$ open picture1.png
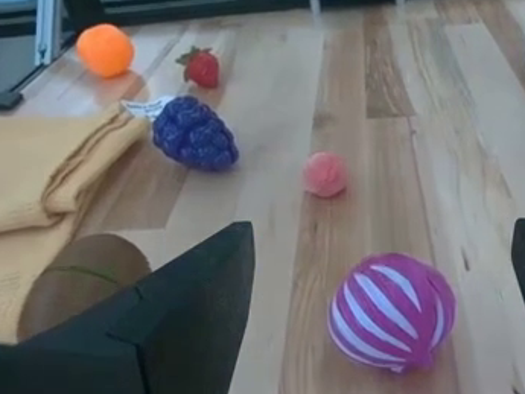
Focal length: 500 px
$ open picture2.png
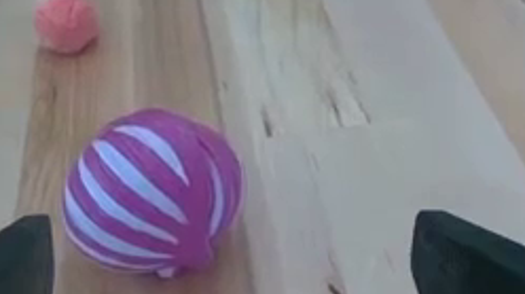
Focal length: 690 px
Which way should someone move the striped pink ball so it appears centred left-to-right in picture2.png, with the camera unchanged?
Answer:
right
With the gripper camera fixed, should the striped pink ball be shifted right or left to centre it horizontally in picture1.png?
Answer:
left
